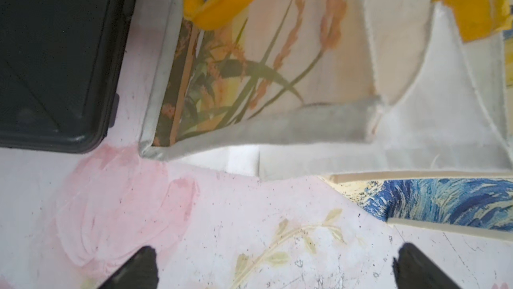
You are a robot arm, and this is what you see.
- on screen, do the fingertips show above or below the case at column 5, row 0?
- Below
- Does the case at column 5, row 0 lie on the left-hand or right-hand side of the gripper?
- Left
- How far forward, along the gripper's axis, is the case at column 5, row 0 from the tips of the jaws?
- 119 mm
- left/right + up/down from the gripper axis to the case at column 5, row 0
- Left by 173 mm; up by 69 mm
